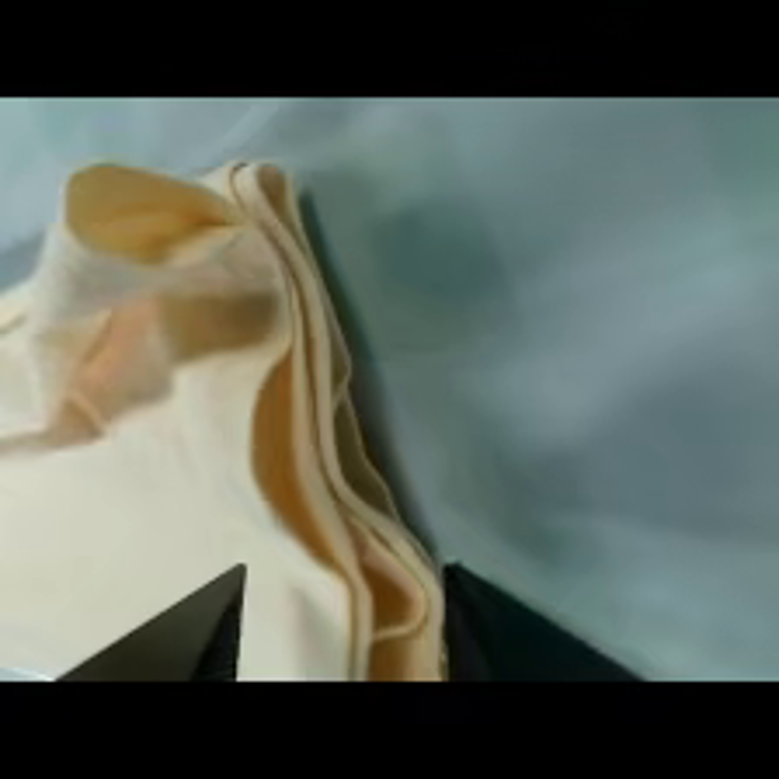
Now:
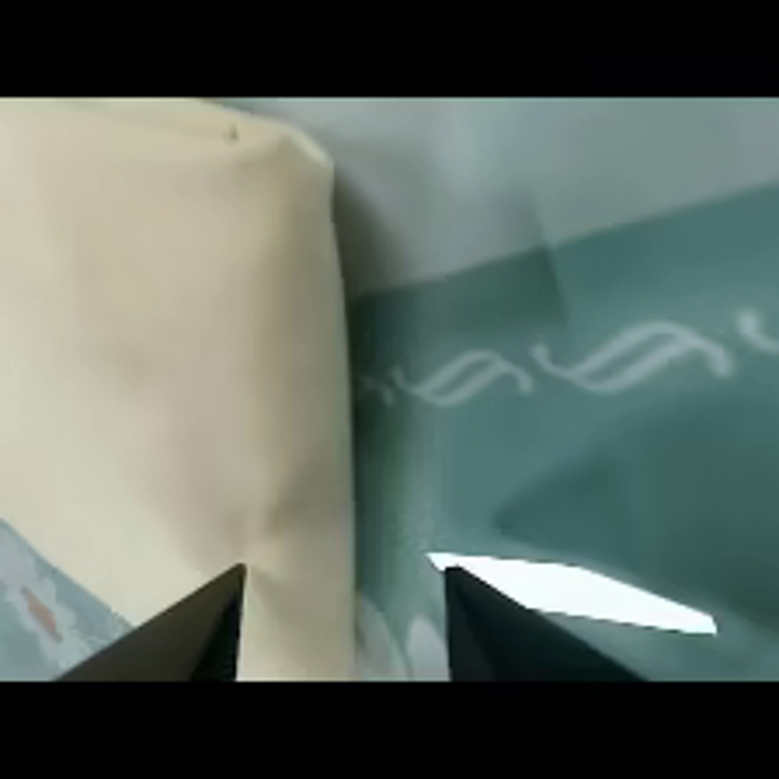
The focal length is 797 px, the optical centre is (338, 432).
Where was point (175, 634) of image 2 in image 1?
on the gripper
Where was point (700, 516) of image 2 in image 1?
out of view
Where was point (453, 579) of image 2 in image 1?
on the gripper
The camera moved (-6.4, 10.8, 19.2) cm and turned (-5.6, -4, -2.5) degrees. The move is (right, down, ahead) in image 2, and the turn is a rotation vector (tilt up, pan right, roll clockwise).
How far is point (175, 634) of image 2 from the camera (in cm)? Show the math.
Match in image 1: it moves with the camera, so can't triangulate
Depth ≈ 14.8 cm
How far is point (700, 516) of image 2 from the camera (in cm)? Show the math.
Match in image 1: out of view, so can't triangulate
Depth ≈ 14.1 cm
